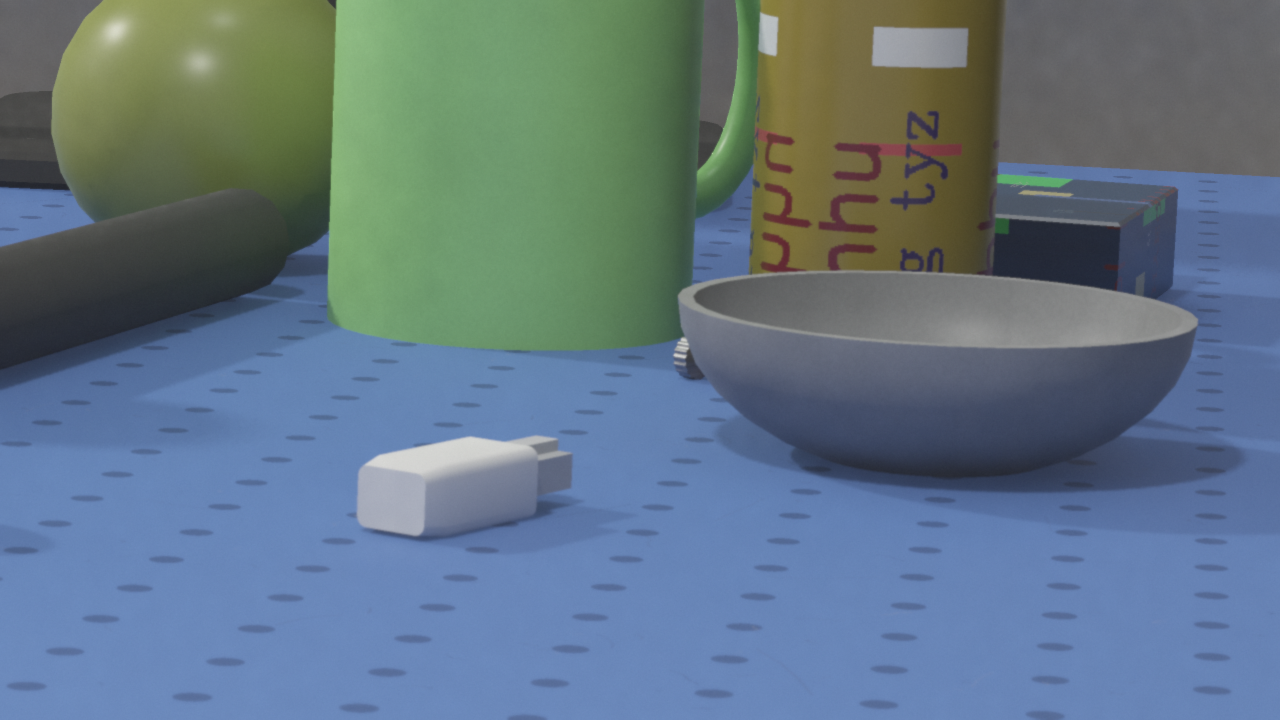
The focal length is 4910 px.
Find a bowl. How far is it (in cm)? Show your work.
Location: (935, 384)
Endpoints: (695, 361), (1172, 388)
Apparent size = sqrt((1172 - 695)^2 + (388 - 361)^2) = 478 px
True size: about 9.2 cm
Distance from the camera = focal length * true size / apparent size = 4910 * 9.2 / 478 = 94.5 cm
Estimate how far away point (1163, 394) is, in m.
0.95
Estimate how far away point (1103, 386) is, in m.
0.93
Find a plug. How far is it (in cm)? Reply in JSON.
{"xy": [460, 485], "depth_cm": 87.1}
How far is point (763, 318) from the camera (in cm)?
100.3
